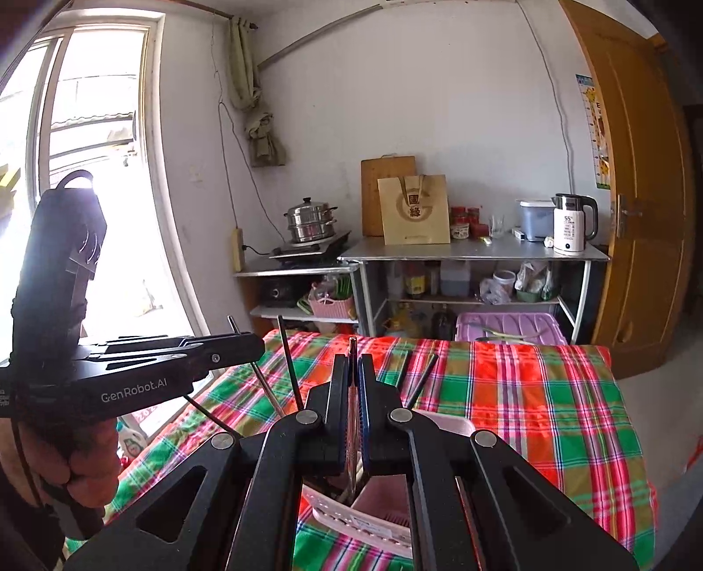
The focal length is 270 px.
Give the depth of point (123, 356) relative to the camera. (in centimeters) Estimated at 9.1 cm.
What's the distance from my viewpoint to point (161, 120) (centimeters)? Estimated at 86.4 cm.
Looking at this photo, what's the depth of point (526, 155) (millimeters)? The depth is 1040 mm.
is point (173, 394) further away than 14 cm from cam No.
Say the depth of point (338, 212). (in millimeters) It's roughly 1571 mm from the lens.
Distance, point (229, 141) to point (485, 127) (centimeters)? Close to 140.0 cm.
